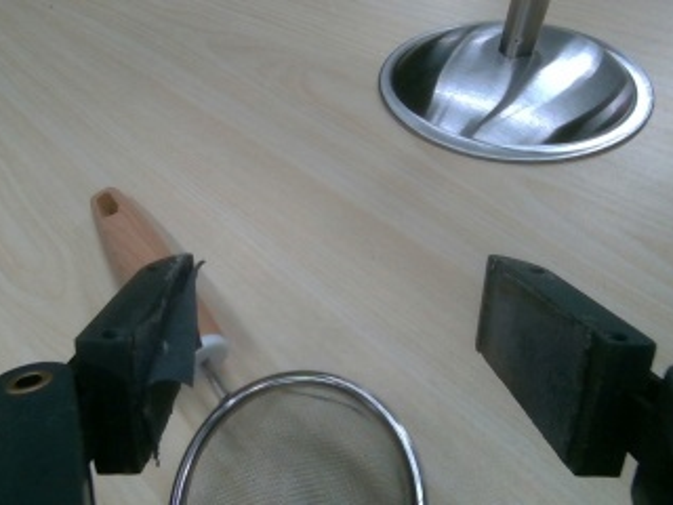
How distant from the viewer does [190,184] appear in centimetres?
23.2

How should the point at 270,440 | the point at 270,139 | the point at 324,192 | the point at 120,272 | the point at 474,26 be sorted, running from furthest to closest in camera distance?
the point at 474,26, the point at 270,139, the point at 324,192, the point at 120,272, the point at 270,440

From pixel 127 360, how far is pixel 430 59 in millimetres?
271

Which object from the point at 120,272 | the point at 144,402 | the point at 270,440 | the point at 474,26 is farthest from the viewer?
the point at 474,26

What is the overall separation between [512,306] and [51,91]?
33.1 cm

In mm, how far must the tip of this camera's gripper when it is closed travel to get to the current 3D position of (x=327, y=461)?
71

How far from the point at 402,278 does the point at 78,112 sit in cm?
23.4

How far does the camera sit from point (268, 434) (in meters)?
0.153

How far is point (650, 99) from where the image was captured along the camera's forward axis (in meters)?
0.252

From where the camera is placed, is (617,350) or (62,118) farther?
(62,118)

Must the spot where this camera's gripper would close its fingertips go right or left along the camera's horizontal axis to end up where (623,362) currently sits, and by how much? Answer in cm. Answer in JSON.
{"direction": "right", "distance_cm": 4.3}

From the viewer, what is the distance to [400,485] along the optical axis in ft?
0.471

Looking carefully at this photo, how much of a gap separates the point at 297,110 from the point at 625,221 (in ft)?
0.570

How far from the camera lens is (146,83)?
296 mm

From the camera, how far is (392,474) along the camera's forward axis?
0.146 m

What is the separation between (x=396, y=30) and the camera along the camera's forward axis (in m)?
0.321

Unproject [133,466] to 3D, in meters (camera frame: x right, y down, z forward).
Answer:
(-0.031, 0.033, 0.067)

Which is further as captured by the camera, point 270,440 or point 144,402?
point 270,440

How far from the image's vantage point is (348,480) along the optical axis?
0.144 metres

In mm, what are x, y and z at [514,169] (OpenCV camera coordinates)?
(85, -40, 229)

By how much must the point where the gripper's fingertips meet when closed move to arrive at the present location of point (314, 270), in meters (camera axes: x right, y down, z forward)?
(-0.008, 0.001, 0.083)

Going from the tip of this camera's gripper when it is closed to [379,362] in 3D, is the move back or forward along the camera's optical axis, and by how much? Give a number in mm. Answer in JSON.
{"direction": "forward", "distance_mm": 56}

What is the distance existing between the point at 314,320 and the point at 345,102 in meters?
0.147

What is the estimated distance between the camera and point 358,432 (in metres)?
0.154

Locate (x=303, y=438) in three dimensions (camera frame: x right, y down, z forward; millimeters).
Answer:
(-11, 62, 152)

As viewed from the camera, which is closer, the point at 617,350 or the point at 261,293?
the point at 617,350

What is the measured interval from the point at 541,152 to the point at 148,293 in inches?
8.19
